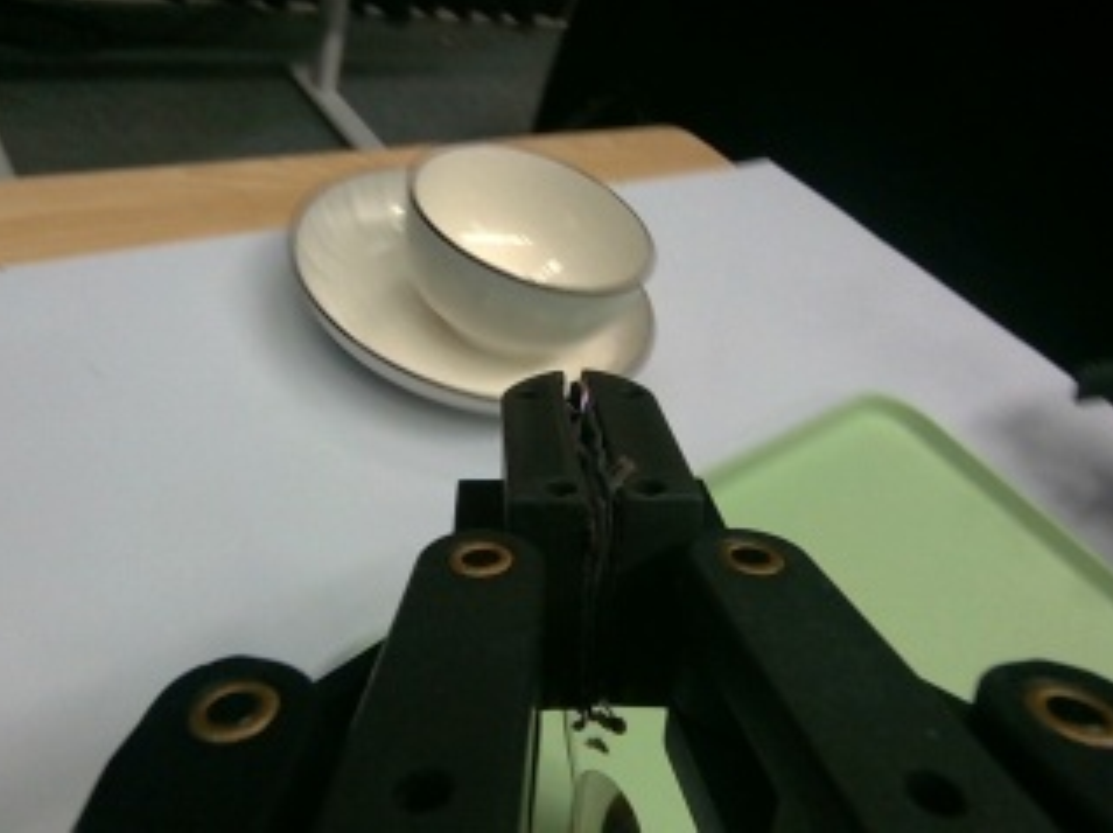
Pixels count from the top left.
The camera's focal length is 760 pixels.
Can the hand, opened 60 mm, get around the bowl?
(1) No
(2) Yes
1
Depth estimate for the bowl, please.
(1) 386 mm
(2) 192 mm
1
